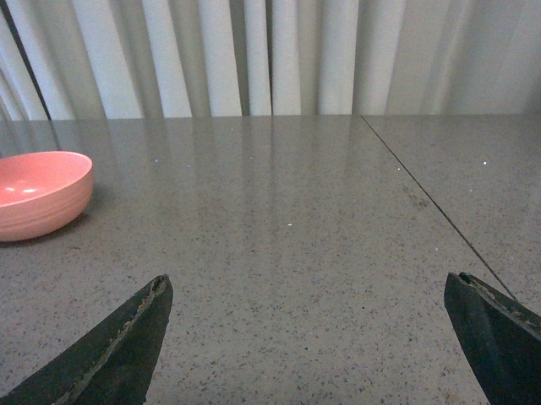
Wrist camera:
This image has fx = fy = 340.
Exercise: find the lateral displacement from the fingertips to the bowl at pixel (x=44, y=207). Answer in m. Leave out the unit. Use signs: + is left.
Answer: +0.206
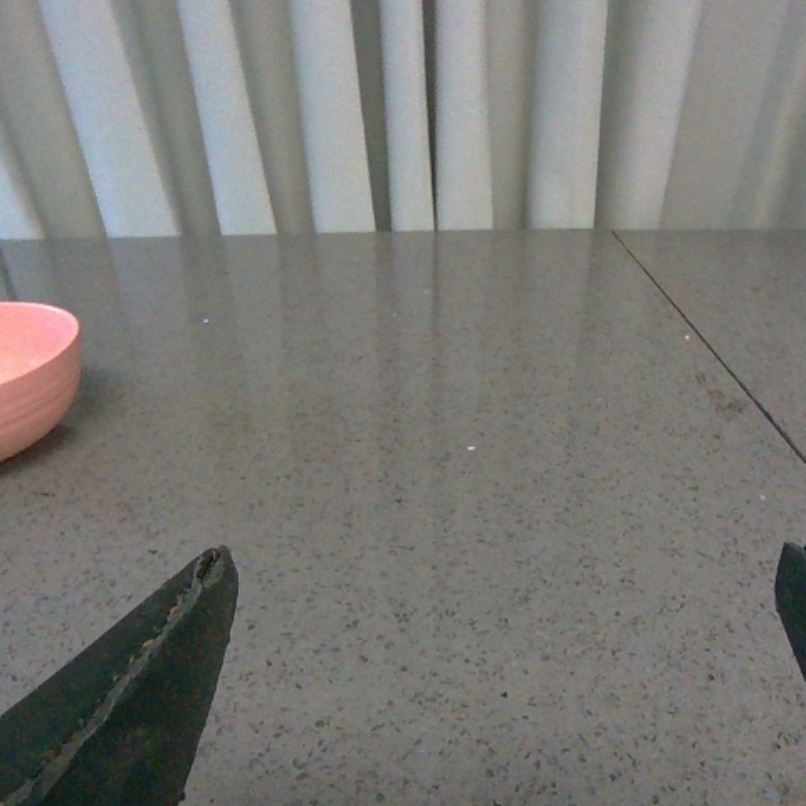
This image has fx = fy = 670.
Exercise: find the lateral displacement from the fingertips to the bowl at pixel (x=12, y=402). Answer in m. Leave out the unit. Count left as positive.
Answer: +0.198
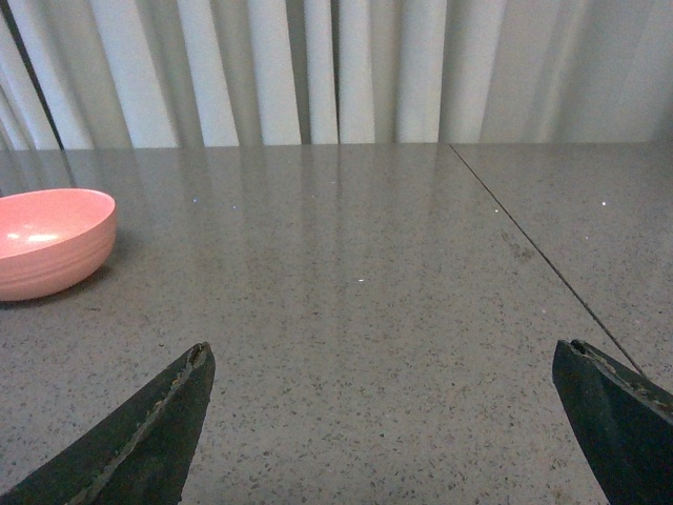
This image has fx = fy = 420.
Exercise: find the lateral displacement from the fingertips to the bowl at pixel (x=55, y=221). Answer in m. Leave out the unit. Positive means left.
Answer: +0.273
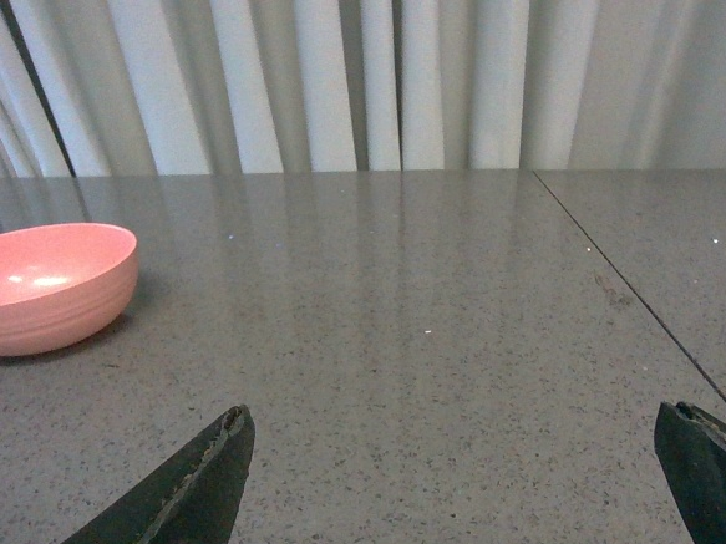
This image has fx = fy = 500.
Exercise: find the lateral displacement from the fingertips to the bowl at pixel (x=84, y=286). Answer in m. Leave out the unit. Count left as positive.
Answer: +0.197
